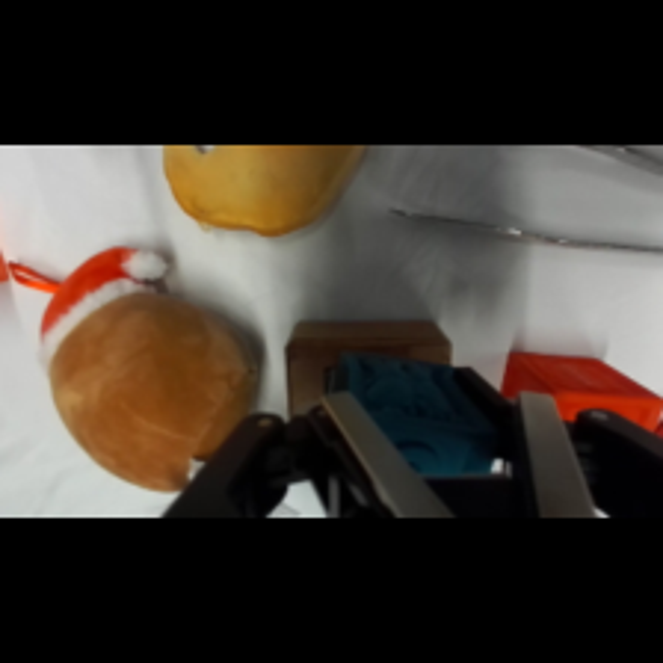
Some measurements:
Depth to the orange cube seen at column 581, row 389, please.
18.6 cm.
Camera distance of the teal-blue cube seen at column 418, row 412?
12.6 cm.
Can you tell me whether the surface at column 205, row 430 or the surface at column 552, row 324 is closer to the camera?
The surface at column 205, row 430.
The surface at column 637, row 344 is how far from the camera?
22.4 cm.
